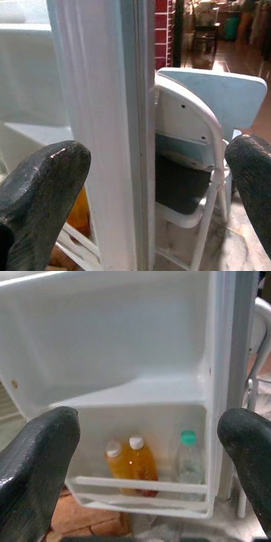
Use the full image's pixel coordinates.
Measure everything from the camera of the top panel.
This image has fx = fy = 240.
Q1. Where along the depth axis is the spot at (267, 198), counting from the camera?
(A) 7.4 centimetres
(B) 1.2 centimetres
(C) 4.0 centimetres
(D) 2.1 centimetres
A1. (A)

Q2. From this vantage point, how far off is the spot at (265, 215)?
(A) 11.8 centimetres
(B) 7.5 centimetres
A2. (B)

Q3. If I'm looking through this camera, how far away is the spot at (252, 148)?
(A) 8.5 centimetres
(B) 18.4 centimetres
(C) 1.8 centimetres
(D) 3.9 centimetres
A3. (A)

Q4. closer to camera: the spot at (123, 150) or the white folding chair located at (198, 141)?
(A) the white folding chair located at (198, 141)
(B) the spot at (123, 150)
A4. (B)

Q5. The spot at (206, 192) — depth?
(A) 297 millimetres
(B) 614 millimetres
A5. (B)

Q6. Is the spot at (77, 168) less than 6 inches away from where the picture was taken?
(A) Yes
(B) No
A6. (A)

